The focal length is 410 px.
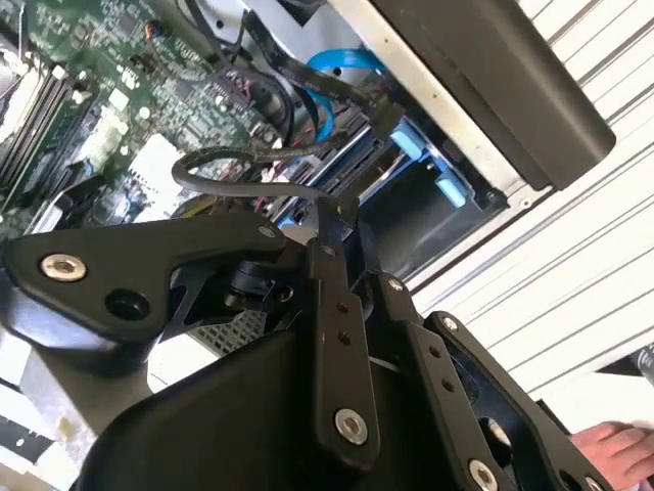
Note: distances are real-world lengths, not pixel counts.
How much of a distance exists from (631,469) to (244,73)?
659 mm

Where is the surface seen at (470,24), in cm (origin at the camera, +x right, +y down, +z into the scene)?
(5.4, -8.1, 14.9)

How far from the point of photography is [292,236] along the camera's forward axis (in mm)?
124

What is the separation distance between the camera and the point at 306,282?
104mm

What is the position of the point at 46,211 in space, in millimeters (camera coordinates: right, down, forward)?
(-214, -25, 307)

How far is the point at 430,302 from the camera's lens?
400 mm

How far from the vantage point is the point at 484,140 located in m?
0.166

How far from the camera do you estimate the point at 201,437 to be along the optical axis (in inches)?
2.38

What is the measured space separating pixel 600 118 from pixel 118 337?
18.7 centimetres

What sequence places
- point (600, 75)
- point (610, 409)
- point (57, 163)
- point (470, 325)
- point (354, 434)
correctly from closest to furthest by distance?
point (354, 434) < point (600, 75) < point (57, 163) < point (470, 325) < point (610, 409)

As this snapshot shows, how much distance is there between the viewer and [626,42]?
277mm

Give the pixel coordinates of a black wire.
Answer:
(217, 189)

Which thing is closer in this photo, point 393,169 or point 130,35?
point 393,169

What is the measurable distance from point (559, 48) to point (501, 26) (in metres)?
0.176

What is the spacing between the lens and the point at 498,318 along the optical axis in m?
0.392

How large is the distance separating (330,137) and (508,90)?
89 millimetres

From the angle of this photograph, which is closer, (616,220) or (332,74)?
(332,74)

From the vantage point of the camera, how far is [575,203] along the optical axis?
332mm
